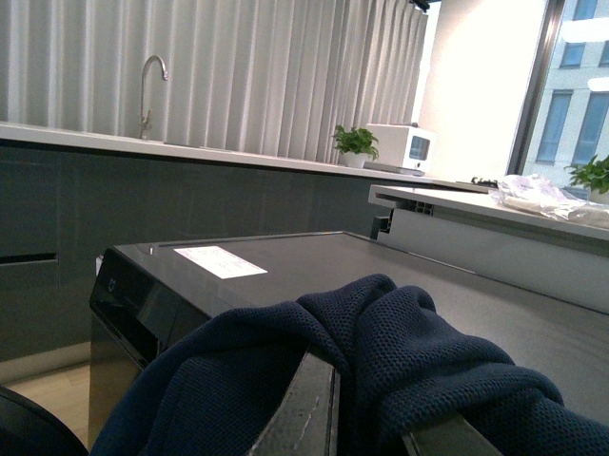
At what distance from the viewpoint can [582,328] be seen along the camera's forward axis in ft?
1.598

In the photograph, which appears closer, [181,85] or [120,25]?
[120,25]

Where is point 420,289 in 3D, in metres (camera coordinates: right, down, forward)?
(0.029, 0.015, 0.097)

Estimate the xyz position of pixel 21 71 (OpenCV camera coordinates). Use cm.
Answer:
(-109.2, -62.0, 144.5)

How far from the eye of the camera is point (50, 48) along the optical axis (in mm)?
1483

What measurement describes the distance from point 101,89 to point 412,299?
192.9 centimetres

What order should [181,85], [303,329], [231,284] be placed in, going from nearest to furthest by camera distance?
1. [303,329]
2. [231,284]
3. [181,85]

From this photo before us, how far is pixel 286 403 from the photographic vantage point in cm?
6.7

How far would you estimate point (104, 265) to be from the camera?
0.504 metres

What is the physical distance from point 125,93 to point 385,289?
1938 millimetres

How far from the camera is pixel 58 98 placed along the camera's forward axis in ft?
5.095

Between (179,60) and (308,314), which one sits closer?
(308,314)

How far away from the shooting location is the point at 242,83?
2178mm

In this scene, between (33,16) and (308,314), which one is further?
(33,16)

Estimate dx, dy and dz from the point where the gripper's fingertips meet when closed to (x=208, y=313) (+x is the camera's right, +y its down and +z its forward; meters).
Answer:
(-0.099, 0.054, 0.260)

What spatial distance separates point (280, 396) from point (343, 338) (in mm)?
24

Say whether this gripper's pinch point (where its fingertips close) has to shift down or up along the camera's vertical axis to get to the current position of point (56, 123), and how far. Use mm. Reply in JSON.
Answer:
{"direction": "up", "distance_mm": 479}

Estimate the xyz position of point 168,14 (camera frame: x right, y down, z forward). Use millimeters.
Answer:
(-648, -1037, 1785)

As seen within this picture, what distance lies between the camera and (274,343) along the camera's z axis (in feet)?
0.329

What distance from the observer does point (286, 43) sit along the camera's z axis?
238.9 centimetres

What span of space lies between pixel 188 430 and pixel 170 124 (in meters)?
2.010

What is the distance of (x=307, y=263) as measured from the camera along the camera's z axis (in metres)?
0.582

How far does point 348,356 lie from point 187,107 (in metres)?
2.071

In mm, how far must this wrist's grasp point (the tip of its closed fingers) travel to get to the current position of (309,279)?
408

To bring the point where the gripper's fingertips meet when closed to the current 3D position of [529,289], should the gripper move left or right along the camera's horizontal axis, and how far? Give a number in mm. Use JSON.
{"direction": "right", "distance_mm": 384}

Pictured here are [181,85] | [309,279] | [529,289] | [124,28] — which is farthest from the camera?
[181,85]

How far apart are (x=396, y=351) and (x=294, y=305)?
28 mm
